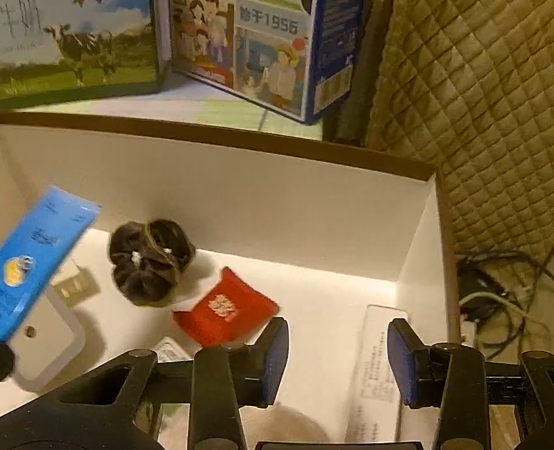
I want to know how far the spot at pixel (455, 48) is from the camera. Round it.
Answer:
approximately 46cm
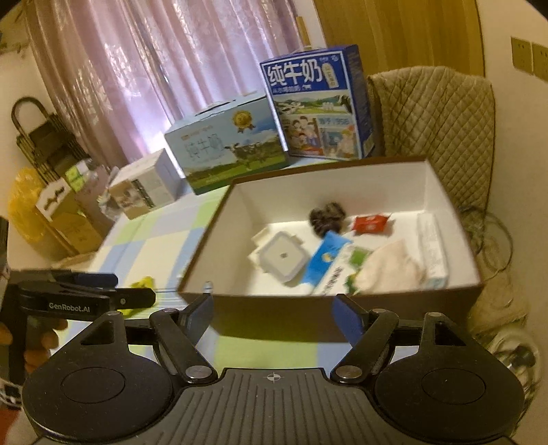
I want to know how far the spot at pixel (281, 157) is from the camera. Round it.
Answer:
approximately 64cm
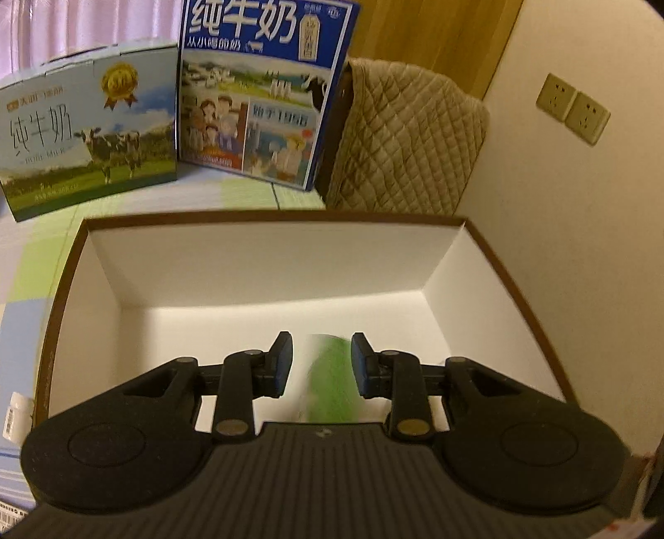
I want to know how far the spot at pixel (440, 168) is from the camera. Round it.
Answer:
approximately 66cm
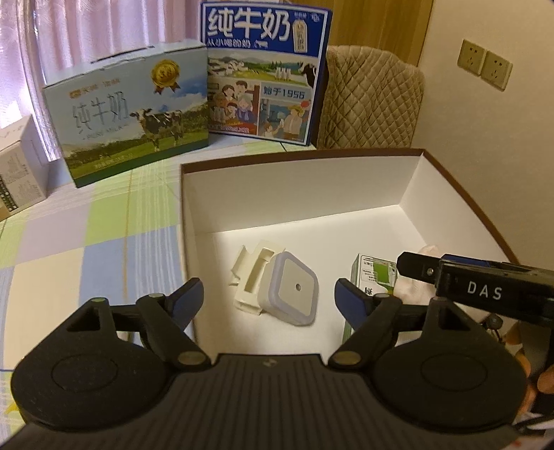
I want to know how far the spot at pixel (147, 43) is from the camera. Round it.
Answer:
approximately 92cm
